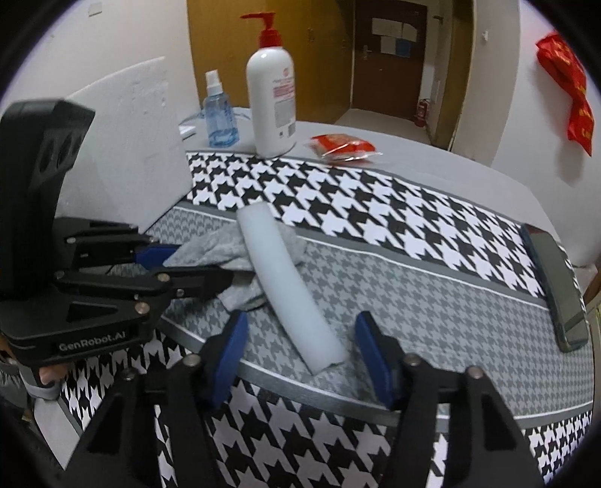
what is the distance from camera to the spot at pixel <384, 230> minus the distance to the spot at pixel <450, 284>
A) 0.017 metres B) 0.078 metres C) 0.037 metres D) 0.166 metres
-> C) 0.037 metres
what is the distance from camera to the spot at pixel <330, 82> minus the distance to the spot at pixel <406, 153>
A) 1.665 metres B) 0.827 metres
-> A) 1.665 metres
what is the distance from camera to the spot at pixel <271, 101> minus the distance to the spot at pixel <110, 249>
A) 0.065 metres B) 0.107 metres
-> B) 0.107 metres
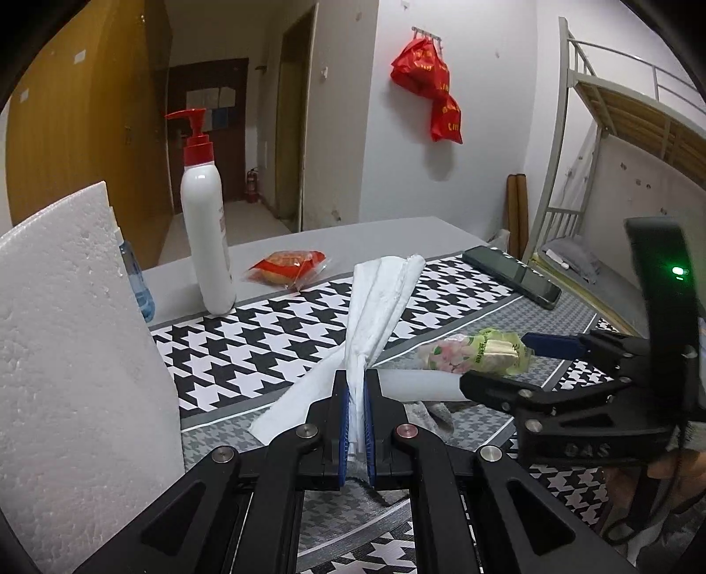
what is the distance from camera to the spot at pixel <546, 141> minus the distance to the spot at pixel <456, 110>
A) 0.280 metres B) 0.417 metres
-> B) 0.417 metres
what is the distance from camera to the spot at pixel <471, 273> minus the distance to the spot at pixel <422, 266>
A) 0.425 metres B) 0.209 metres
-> B) 0.209 metres
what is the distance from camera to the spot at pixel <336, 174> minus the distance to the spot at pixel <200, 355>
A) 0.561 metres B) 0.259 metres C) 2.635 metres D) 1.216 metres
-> D) 1.216 metres
